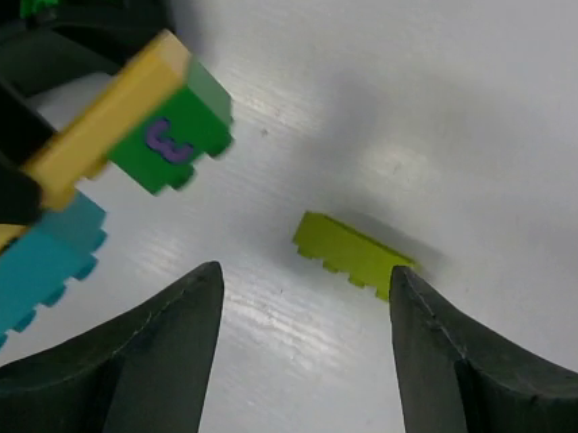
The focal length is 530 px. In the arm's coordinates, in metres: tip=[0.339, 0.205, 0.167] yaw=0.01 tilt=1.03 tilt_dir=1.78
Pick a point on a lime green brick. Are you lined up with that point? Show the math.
Lime green brick: pixel (322, 236)
Where the gripper would land if it went straight down: (402, 277)
Gap right in the picture ≈ -0.036 m
Gap up in the picture ≈ 0.020 m
Picture right, in the arm's axes = (cos(yaw), sin(yaw)) = (cos(0.01), sin(0.01)) = (1.000, 0.010)
Picture up, in the arm's axes = (-sin(yaw), cos(yaw)) = (-0.010, 1.000)
Move = gap right * picture right + gap up * picture up = -0.036 * (1.000, 0.010) + 0.020 * (-0.010, 1.000) = (-0.036, 0.020) m
Goal = tip + move = (0.339, 0.205) + (-0.036, 0.020) = (0.303, 0.225) m
Length of the move = sqrt((-0.036)^2 + 0.020^2) = 0.041 m
Lined up (within 0.02 m)? 0.041 >= 0.02, so no
